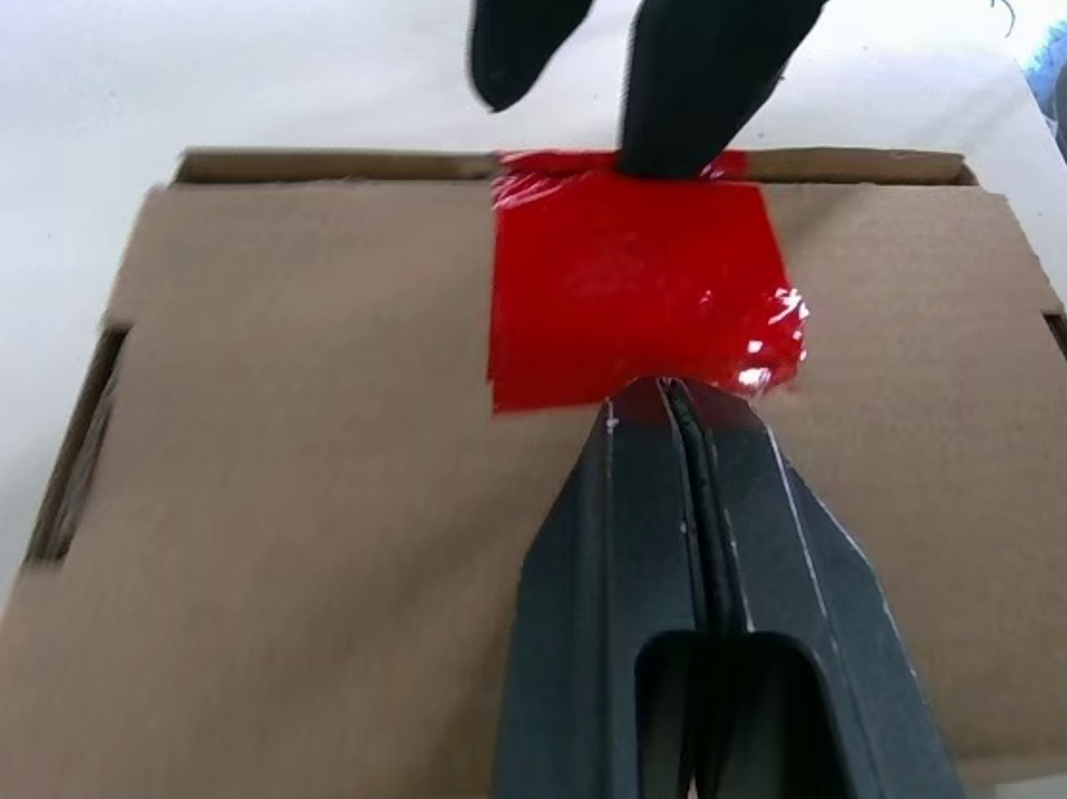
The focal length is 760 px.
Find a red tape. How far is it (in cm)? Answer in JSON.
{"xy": [627, 278], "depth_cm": 11.4}
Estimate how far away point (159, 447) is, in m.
0.10
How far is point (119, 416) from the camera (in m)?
0.10
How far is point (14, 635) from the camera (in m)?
0.08
